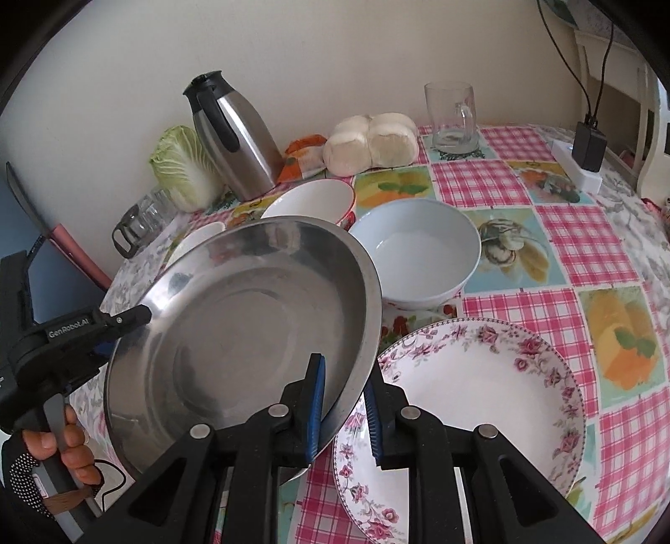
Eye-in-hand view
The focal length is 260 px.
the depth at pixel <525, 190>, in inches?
The camera is 10.1 inches from pixel <525, 190>.
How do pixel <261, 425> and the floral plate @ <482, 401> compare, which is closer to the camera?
It looks like pixel <261, 425> is nearer.
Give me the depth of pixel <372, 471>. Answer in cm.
About 15.2 centimetres.
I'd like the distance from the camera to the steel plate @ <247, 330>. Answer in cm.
Roughly 17.7 centimetres.
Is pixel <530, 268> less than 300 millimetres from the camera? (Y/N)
Y
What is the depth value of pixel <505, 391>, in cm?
15.4 centimetres from the camera.
